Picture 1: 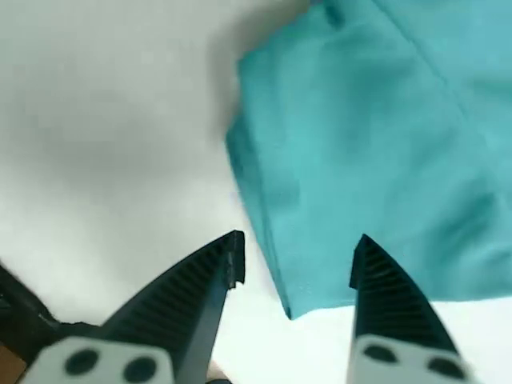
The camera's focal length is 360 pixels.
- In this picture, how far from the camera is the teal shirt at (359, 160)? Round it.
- 14 centimetres
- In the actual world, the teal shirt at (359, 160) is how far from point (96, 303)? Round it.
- 15 centimetres
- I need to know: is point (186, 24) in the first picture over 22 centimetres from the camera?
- No
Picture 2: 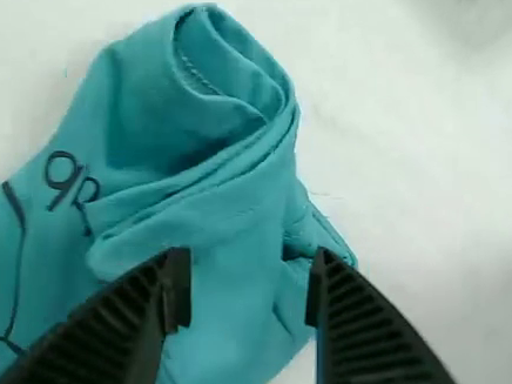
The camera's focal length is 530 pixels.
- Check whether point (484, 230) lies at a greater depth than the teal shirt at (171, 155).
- Yes
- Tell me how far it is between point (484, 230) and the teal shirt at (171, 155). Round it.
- 12 centimetres
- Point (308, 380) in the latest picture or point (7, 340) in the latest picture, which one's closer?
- Point (7, 340) in the latest picture
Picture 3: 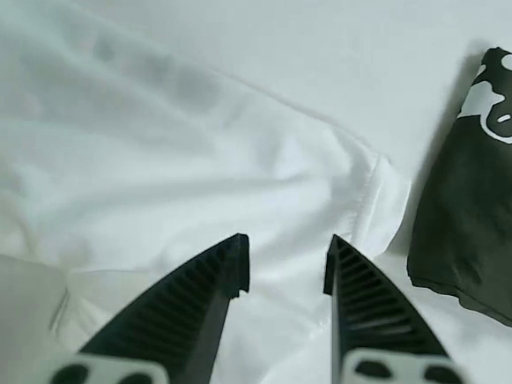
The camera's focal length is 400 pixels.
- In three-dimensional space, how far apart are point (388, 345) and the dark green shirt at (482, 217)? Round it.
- 17 centimetres
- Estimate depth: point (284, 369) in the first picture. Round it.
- 20 centimetres
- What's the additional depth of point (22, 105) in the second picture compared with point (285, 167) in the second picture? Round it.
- 3 centimetres
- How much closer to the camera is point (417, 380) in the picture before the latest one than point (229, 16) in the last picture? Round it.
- 14 centimetres
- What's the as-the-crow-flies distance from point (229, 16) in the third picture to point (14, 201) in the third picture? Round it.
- 16 centimetres
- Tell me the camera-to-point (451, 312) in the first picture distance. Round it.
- 17 centimetres
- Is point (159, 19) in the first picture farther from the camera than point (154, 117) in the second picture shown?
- No
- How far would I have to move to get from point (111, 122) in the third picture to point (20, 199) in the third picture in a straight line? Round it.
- 7 centimetres
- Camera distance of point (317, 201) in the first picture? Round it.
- 15 centimetres
